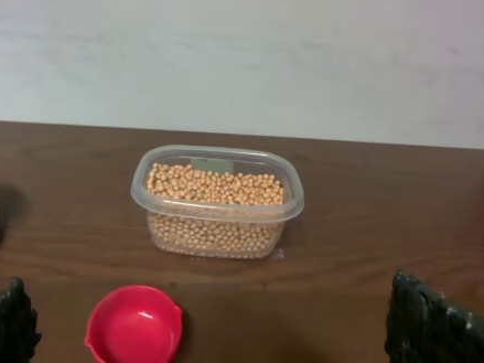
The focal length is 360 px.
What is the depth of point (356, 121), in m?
0.62
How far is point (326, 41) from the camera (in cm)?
55.3
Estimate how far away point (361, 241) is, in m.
0.39
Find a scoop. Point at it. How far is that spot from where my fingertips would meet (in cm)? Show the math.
Where the fingertips would meet: at (203, 320), depth ≈ 9.5 cm
Scoop: at (135, 324), depth ≈ 26.6 cm
Forward = object depth - fingertip depth = 26.6 - 9.5 = 17.1 cm
Right of the fingertips ≈ -5.1 cm
Down from the fingertips ≈ 6.6 cm
Total distance = sqrt(forward^2 + right^2 + down^2) = sqrt(17.1^2 + (-5.1)^2 + 6.6^2) = 19.0 cm
